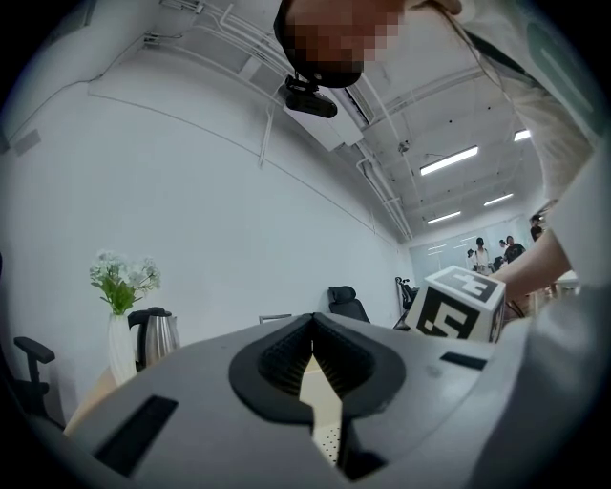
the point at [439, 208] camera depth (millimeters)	4142
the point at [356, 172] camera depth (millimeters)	2981
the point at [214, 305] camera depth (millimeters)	641
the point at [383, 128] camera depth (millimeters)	2068
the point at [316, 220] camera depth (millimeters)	1490
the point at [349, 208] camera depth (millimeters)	2200
